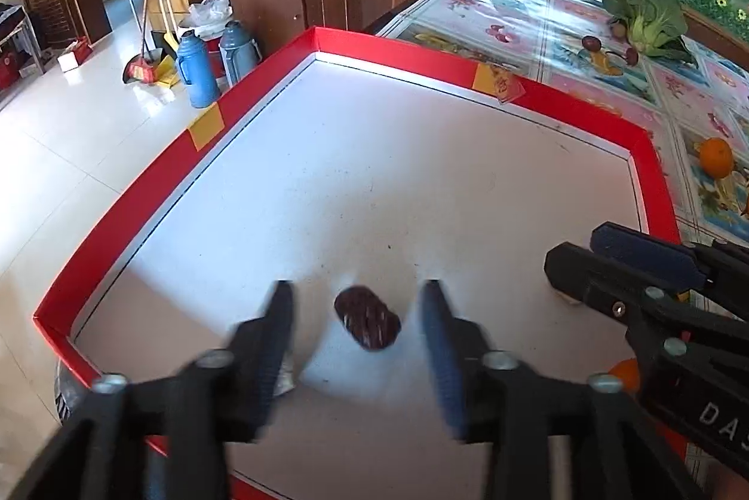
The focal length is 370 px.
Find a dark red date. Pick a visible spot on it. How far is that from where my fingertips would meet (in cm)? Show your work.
Where the fingertips would meet: at (354, 294), depth ≈ 13.1 cm
Dark red date: at (367, 317), depth ≈ 13.7 cm
Ahead = object depth − fingertip depth = 13.7 − 13.1 = 0.6 cm
Right of the fingertips ≈ 0.5 cm
Down from the fingertips ≈ 1.1 cm
Straight-line distance = √(ahead² + right² + down²) = √(0.6² + 0.5² + 1.1²) = 1.3 cm
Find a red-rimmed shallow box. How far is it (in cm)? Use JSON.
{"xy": [554, 97], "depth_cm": 21.8}
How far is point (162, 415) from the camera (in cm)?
6.2
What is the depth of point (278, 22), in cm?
145.7
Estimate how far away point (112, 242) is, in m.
0.143
